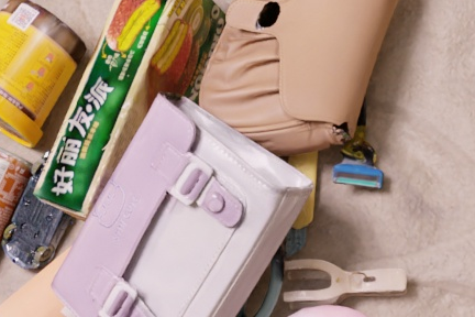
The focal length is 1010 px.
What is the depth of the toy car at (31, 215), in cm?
98.1
